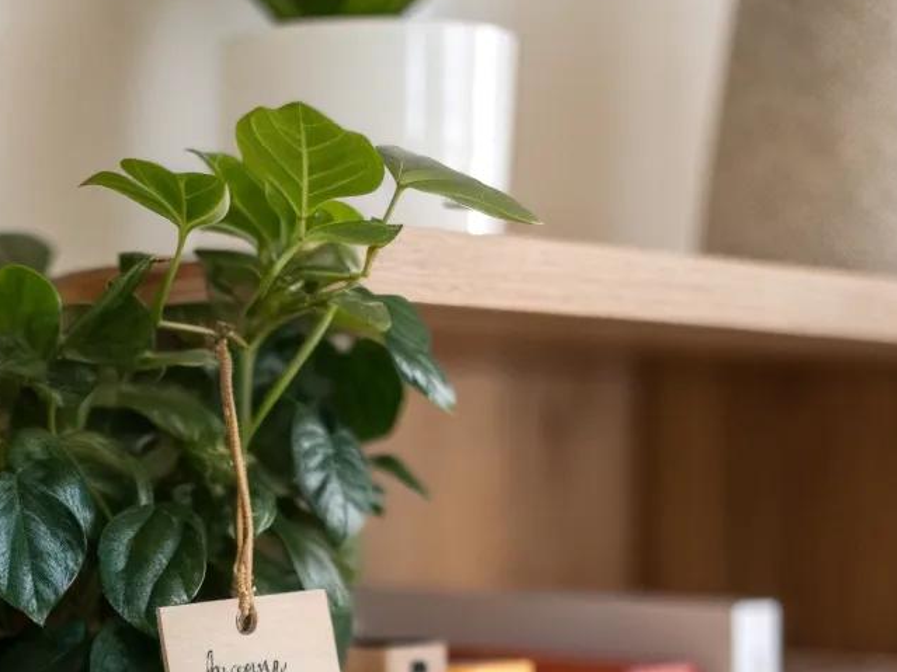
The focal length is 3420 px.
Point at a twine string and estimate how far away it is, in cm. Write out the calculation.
Pixel: (240, 494)
Edges: (225, 337), (250, 632)
Size in the image = √((250 - 225)² + (632 - 337)²) = 296 px
True size ≈ 7.3 cm
Distance = focal length · true size / size in the image = 3420 · 7.3 / 296 = 84.3 cm
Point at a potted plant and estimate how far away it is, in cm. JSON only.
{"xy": [31, 610], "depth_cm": 82.5}
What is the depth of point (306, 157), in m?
0.838
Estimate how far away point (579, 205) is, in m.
1.325
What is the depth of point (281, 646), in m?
0.850
